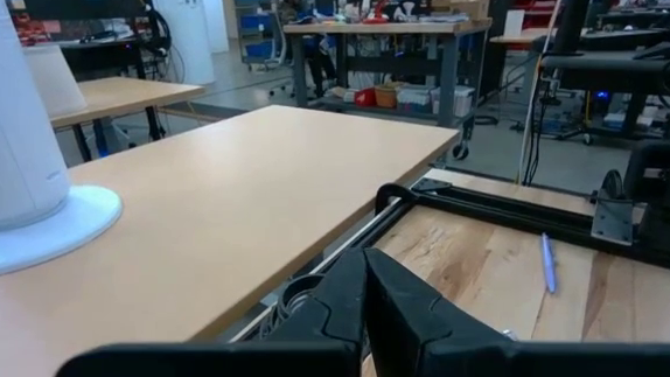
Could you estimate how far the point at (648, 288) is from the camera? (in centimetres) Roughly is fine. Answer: 49 centimetres
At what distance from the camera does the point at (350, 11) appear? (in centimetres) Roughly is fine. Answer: 273 centimetres
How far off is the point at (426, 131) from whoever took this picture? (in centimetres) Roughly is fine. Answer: 107 centimetres
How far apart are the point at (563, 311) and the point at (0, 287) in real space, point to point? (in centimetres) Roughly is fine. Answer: 75 centimetres
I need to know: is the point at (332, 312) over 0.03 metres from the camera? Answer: yep
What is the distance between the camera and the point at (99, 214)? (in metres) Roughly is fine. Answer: 0.66 metres
